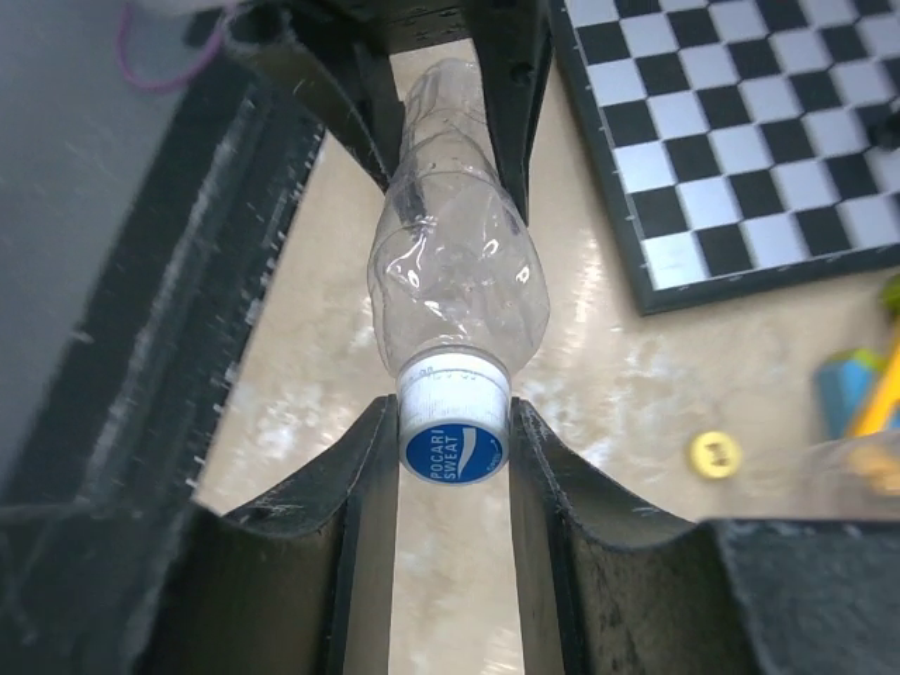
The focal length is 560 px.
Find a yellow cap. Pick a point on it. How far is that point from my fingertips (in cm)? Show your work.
Where the fingertips would meet: pixel (455, 412), depth ≈ 14.9 cm
Yellow cap: pixel (713, 453), depth ≈ 34.5 cm
Ahead = object depth - fingertip depth = 34.5 - 14.9 = 19.6 cm
Right of the fingertips ≈ 16.0 cm
Down from the fingertips ≈ 5.0 cm
Distance = √(ahead² + right² + down²) = √(19.6² + 16.0² + 5.0²) = 25.8 cm
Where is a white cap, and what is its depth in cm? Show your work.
Position in the image: (454, 393)
Edge pixels: (454, 352), (454, 483)
Size in the image = 483 - 352 = 131 px
True size ≈ 3.4 cm
Distance = focal length × true size / size in the image = 560 × 3.4 / 131 = 14.5 cm
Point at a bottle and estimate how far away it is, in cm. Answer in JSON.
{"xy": [460, 303], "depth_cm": 16.3}
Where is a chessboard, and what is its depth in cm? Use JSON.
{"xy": [726, 113], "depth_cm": 39.4}
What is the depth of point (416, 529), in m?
0.065
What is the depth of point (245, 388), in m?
0.363
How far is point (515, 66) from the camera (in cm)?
17.3
